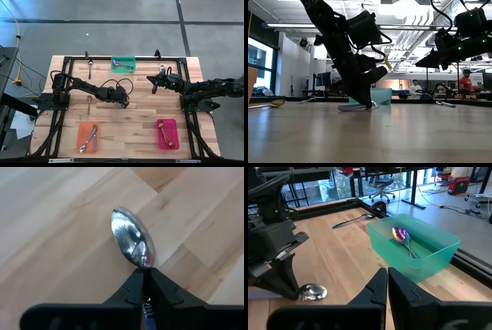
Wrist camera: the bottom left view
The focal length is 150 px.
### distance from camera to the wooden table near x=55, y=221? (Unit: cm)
10.1 centimeters

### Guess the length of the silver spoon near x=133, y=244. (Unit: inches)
1.8 inches

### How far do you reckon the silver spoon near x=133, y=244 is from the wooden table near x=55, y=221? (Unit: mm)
56 millimeters

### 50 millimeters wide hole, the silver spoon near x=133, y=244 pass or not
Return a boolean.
true

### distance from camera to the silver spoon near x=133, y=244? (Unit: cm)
9.5 centimeters

